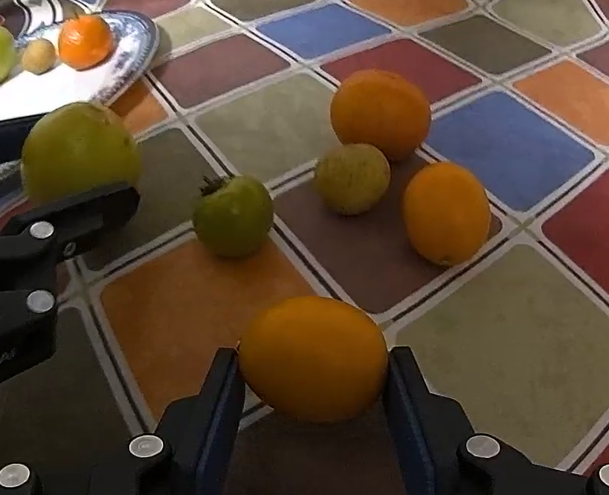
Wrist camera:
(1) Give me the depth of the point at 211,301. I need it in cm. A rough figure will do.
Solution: 16
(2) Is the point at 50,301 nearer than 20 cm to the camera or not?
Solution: yep
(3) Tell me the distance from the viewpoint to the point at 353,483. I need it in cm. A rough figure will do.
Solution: 12
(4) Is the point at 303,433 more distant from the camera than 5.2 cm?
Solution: yep
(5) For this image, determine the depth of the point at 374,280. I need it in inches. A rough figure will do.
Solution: 6
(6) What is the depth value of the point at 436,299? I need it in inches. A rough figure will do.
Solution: 6
